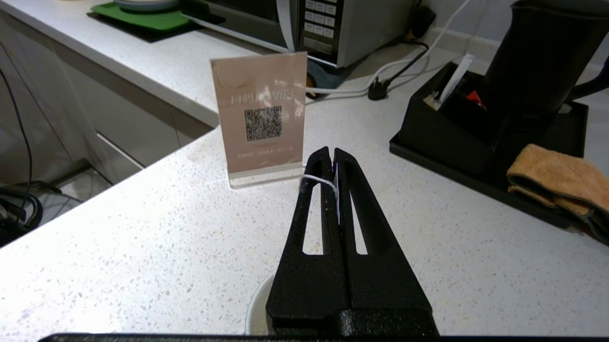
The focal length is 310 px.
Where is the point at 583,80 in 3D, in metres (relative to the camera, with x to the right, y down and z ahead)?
(0.574, -0.199, 0.638)

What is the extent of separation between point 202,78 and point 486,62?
0.64 metres

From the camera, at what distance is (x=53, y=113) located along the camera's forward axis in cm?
133.1

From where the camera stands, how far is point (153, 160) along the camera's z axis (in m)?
0.90

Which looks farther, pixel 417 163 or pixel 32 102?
pixel 32 102

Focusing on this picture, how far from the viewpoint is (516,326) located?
0.28 m

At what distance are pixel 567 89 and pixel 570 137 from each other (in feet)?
0.25

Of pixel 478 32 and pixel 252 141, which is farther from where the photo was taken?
pixel 478 32

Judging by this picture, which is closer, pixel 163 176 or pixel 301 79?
pixel 301 79

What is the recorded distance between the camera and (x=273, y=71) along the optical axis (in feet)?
1.07

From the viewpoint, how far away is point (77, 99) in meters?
1.06

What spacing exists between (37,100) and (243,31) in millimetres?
1146

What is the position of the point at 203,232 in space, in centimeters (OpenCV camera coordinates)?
(-11.2, 6.1, 34.2)

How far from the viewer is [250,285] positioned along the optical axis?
0.30 metres

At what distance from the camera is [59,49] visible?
91.1cm

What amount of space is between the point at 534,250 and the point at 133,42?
0.87 metres

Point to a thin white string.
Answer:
[328,183]

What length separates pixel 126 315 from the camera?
0.27 m
